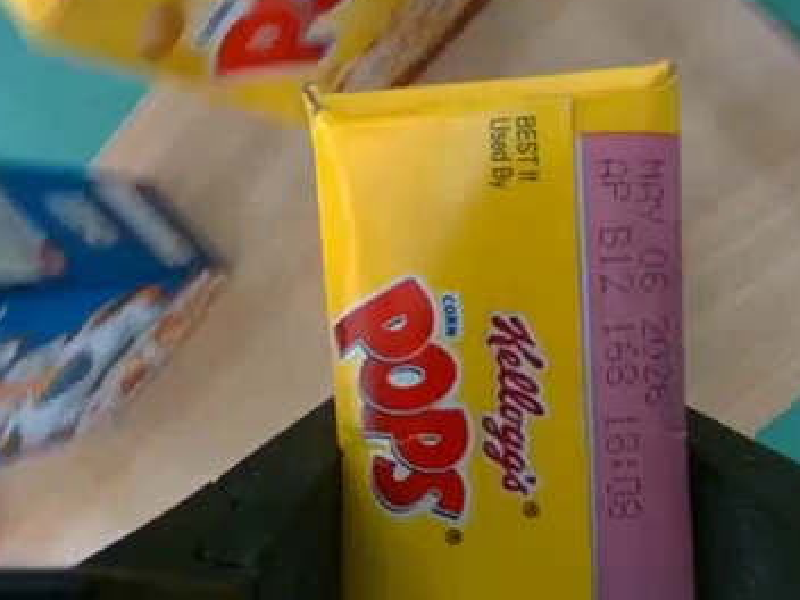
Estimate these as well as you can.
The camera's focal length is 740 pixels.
Question: Could you tell me the side and height adjustment to line the gripper up with the yellow cereal box at (501, 182)?
A) left: 0.1 inches and up: 1.6 inches
B) left: 0.1 inches and down: 1.6 inches
Answer: A

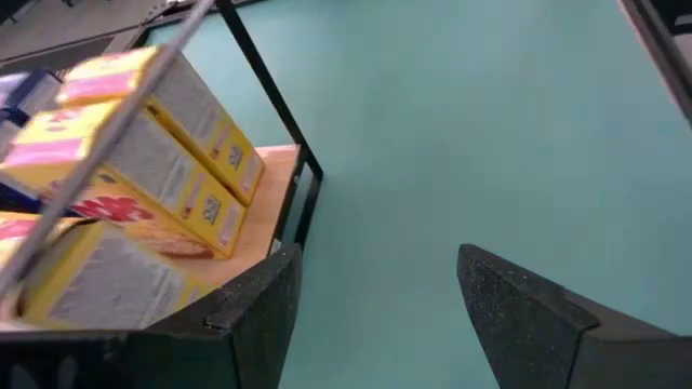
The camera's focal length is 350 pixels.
Question: Could you tell me the side and height adjustment to line the gripper up with the yellow box at (102, 285)?
A) left: 4.2 inches and down: 0.9 inches
B) right: 4.2 inches and down: 0.9 inches
C) left: 4.2 inches and up: 0.9 inches
D) right: 4.2 inches and up: 0.9 inches
Answer: A

